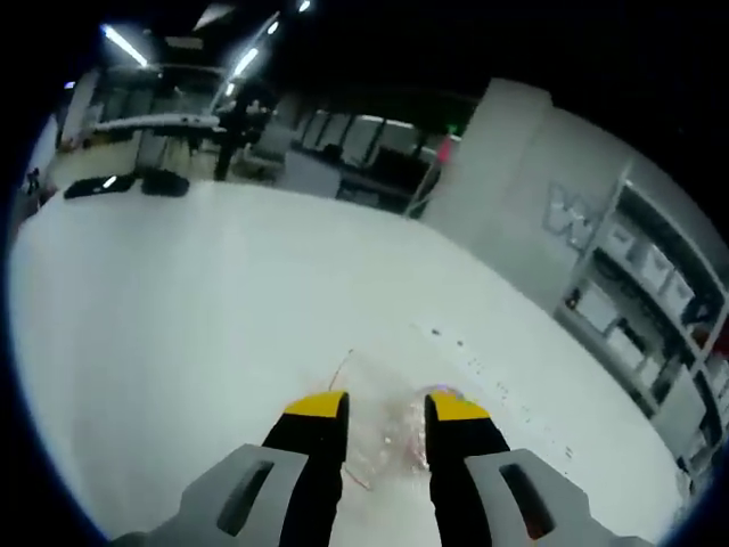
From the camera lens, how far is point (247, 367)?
0.446ft

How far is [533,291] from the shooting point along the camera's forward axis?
2088mm

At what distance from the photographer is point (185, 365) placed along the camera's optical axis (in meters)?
0.110

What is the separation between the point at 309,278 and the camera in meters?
0.262

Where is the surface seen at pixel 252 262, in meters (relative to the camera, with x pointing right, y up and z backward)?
(-0.137, 0.023, -0.235)

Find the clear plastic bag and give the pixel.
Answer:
(382, 439)

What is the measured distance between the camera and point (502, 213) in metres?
2.210

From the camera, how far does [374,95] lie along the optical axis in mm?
3283

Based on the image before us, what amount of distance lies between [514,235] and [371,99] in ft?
10.884

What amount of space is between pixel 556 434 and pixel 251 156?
3409 mm

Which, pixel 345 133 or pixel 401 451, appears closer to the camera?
pixel 401 451

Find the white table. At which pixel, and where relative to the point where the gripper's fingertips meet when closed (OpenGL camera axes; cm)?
(193, 308), offset (-15.6, 3.6, -2.0)

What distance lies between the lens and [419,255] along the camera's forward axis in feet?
1.697

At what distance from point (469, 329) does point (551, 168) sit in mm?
2552

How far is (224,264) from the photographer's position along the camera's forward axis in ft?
0.687

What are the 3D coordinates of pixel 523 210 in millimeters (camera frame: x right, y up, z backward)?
(1471, 752, -2080)

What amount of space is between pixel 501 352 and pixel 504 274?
2.261 metres

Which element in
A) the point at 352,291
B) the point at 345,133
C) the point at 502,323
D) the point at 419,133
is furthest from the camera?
the point at 345,133

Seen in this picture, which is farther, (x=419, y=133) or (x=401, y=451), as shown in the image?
(x=419, y=133)
